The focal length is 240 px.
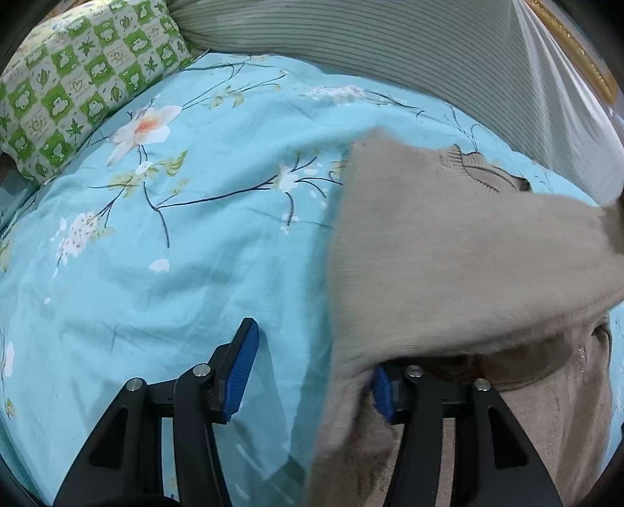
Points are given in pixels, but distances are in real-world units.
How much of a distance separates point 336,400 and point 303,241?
0.101 m

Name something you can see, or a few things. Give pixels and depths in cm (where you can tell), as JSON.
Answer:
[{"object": "grey striped padded headboard", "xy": [390, 51]}, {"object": "green-and-white checked pillow", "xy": [78, 78]}, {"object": "light blue floral bedsheet", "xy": [175, 273], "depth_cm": 13.2}, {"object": "beige knit sweater", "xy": [448, 241]}]

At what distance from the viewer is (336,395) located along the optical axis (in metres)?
0.100

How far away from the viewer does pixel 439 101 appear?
28.9cm

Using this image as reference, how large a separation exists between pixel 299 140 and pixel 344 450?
0.768 feet

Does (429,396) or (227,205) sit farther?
(227,205)

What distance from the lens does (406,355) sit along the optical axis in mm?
90

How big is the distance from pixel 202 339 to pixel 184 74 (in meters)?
0.382

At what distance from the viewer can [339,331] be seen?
11.4 centimetres

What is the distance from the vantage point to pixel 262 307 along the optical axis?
5.29 inches

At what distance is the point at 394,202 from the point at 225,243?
0.119m

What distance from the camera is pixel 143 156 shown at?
185 millimetres

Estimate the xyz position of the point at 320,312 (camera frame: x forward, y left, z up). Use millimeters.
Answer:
(137, -7, -29)

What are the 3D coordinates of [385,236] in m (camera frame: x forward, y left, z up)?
(0.139, -0.046, 0.015)

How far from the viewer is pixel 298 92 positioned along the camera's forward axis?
0.232 meters

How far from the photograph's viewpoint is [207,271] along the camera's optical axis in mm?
138

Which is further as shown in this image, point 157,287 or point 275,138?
point 275,138

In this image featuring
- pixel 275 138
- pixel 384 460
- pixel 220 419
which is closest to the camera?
pixel 220 419
